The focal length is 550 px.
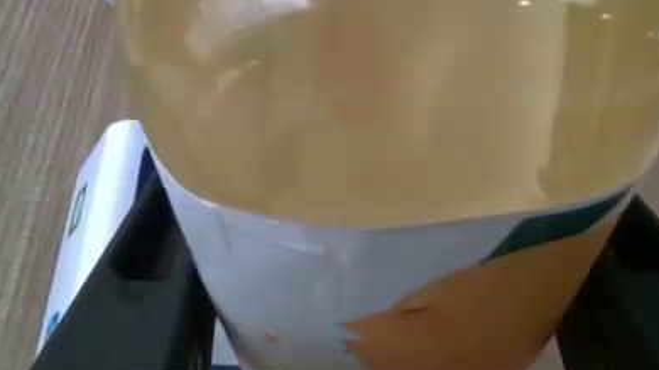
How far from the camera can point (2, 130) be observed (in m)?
0.21

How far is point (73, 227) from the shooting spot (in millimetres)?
188

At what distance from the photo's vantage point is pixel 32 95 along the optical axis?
0.23 metres

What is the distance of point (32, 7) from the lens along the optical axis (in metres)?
0.24

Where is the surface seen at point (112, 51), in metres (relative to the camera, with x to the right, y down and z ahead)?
(-0.103, -0.063, 0.253)

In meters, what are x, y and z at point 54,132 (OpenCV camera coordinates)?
(-0.115, -0.022, 0.225)

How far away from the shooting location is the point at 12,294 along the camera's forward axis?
19.5 centimetres

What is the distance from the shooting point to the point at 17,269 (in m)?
0.20

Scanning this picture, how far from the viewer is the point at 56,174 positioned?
219 mm

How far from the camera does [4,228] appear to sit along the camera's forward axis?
202 millimetres

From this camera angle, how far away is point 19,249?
7.94 inches
